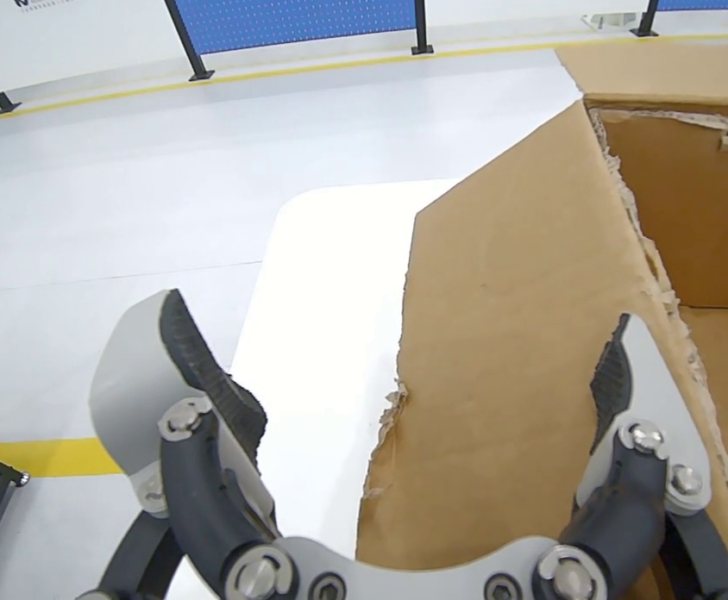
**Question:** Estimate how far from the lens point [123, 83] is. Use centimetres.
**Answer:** about 289.5 centimetres

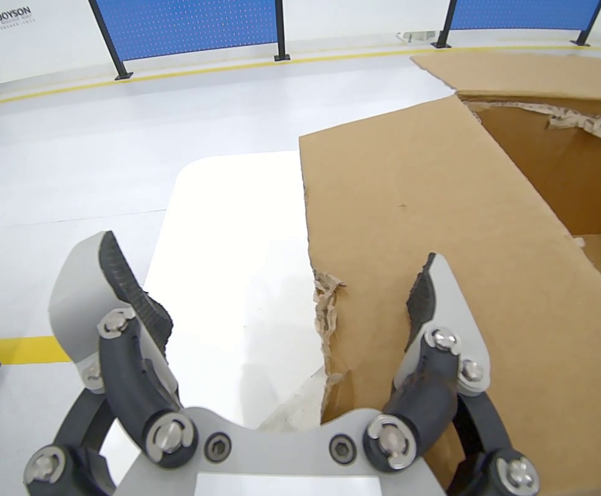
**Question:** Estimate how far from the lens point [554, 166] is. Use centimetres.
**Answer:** about 25.6 centimetres

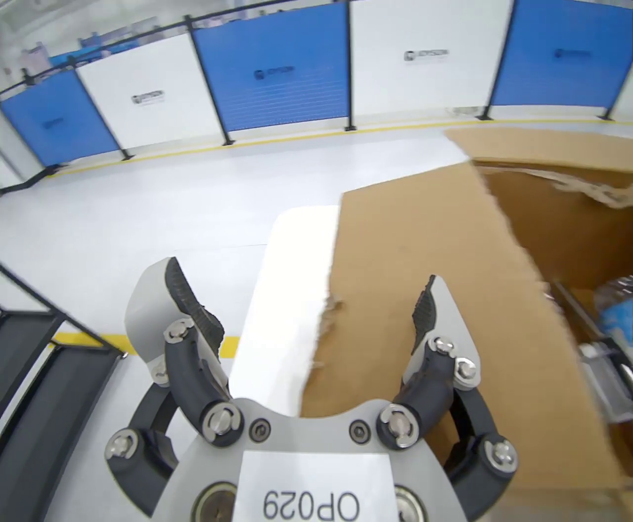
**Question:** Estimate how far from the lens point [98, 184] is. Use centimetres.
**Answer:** about 252.0 centimetres

